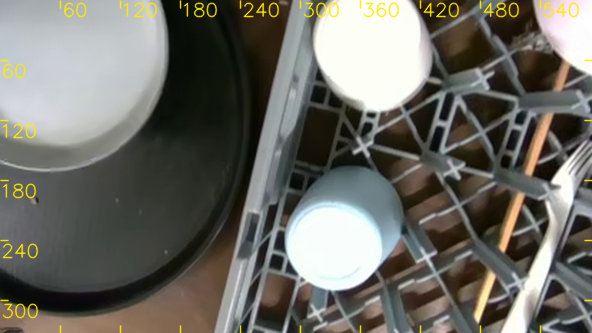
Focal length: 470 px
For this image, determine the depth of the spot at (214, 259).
Approx. 39.3 cm.
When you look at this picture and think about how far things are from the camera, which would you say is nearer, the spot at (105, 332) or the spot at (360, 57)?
The spot at (360, 57).
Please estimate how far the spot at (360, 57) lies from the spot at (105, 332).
Approx. 33.9 cm.
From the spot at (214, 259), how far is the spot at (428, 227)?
Approx. 17.7 cm.
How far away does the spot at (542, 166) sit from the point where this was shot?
Approx. 34.1 cm.
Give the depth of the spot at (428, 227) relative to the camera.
Approx. 36.3 cm.
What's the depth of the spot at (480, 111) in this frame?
Approx. 34.6 cm.
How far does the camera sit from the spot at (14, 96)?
Approx. 37.5 cm.
